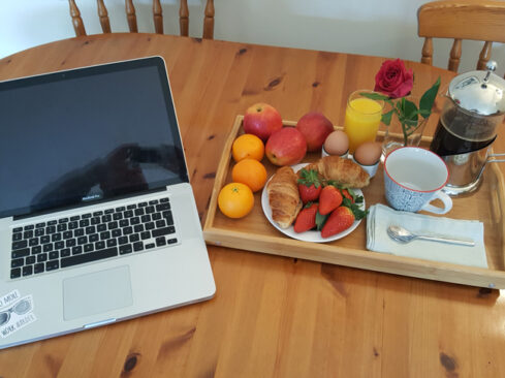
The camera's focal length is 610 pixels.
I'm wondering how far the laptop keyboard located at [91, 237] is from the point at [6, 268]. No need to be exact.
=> 14cm
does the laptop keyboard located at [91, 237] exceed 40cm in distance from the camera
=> Yes
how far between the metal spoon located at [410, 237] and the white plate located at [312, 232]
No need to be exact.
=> 15cm
